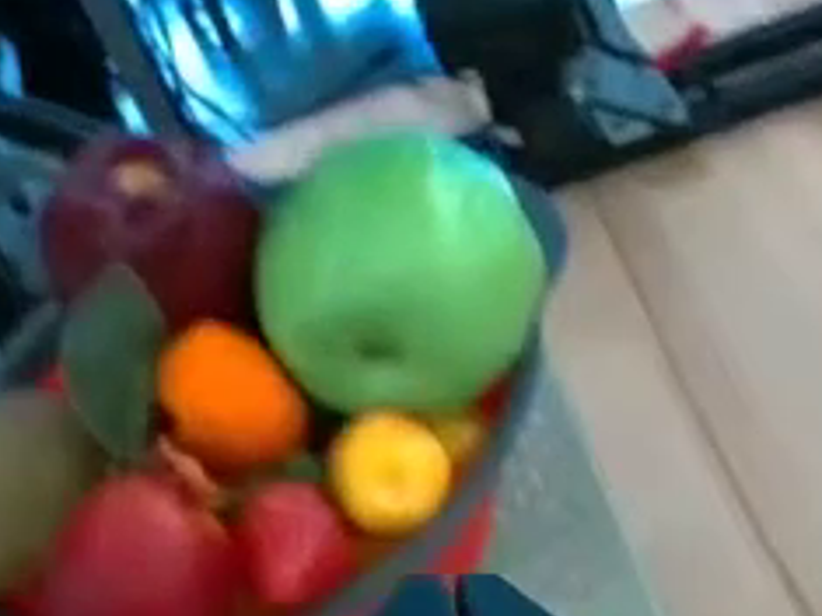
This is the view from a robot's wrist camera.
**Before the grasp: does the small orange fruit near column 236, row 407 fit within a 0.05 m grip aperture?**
Yes

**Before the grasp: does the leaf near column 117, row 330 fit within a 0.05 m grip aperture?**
Yes

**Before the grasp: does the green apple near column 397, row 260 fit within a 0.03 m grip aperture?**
No

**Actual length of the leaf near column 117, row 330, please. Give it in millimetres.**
Approximately 48 mm

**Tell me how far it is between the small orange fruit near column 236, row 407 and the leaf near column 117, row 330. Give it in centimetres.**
Approximately 3.9 cm

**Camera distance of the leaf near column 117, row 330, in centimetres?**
Approximately 30.6 cm

